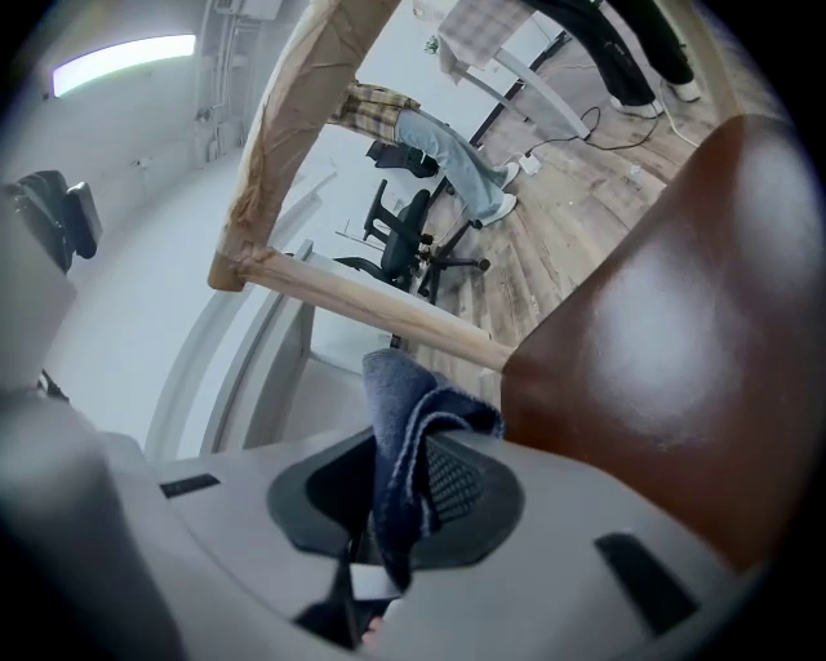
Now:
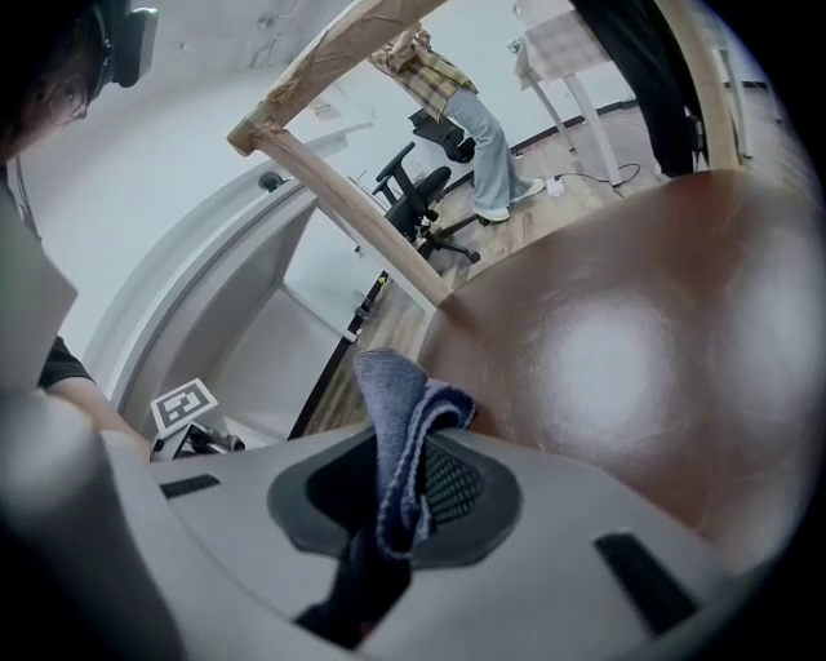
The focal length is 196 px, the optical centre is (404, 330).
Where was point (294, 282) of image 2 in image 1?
[320, 346]
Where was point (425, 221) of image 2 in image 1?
[422, 247]
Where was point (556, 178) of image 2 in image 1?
[527, 155]
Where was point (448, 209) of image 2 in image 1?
[437, 224]
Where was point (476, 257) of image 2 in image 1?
[486, 264]
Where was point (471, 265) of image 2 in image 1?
[484, 273]
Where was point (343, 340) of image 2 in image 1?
hidden
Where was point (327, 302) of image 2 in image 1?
[357, 355]
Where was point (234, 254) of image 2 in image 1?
[261, 357]
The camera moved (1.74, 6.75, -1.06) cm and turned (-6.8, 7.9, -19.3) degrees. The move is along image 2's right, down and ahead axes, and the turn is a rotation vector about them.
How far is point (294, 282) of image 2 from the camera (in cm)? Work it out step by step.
Match in image 1: (320, 346)
Lens distortion: too large to triangulate
Depth ≈ 127.0 cm
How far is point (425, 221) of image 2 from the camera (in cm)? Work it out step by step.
Match in image 1: (422, 247)
Lens distortion: too large to triangulate
Depth ≈ 112.1 cm
